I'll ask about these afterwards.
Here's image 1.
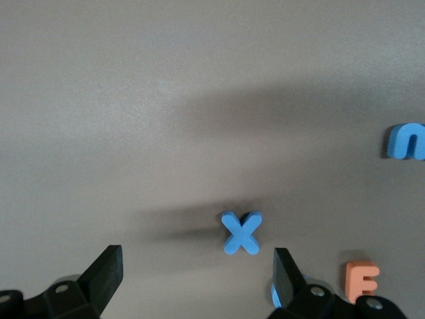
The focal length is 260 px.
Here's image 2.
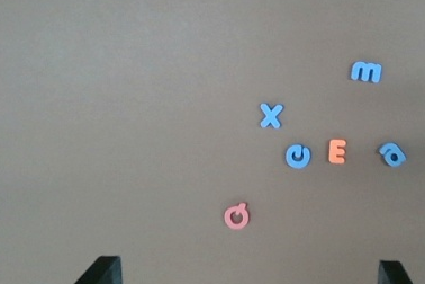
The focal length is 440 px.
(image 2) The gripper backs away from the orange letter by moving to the left.
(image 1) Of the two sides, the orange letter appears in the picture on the right.
